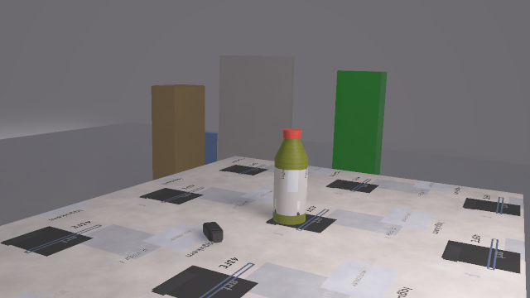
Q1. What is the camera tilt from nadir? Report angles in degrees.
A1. 80

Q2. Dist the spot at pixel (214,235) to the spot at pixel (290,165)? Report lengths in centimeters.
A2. 16.6

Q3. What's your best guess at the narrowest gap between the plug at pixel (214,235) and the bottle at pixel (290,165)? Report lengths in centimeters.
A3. 10.7

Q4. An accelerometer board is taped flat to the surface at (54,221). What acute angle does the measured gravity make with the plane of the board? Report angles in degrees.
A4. 90

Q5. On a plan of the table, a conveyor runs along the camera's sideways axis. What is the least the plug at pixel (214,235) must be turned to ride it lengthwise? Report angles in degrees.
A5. 69

